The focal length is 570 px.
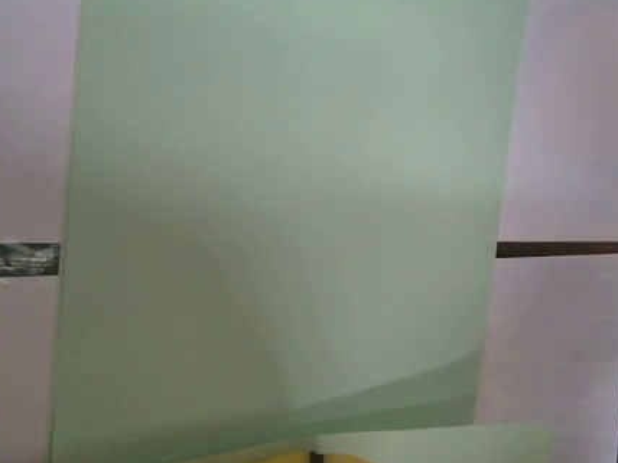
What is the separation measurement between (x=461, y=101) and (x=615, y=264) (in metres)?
0.10

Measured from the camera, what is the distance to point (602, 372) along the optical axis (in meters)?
0.18

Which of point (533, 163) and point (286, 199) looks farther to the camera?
point (533, 163)

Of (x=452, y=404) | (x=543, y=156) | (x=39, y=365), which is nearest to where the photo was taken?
(x=39, y=365)

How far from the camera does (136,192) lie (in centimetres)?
7.7

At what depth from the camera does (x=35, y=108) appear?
69mm

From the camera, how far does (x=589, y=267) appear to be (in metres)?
0.17

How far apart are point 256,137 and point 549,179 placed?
9.4cm

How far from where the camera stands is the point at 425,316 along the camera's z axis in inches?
4.70

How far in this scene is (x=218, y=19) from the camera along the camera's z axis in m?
0.09

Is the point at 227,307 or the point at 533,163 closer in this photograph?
the point at 227,307

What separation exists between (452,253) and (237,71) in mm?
63

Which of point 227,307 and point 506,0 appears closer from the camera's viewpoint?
point 227,307

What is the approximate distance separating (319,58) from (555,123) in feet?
0.27

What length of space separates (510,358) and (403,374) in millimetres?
43

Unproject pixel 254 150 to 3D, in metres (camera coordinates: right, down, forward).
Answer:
(-0.008, -0.012, 0.090)

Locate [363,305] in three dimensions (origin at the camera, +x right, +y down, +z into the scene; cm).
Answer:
(1.0, 1.4, 10.7)

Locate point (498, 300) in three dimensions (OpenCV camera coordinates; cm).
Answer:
(4.6, 1.7, 13.8)

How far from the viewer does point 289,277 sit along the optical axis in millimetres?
95

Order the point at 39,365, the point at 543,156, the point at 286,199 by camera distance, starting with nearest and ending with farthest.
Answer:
the point at 39,365, the point at 286,199, the point at 543,156

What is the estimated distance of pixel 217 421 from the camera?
87mm

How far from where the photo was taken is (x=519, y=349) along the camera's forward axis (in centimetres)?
14.6

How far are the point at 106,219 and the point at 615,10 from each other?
0.17 metres
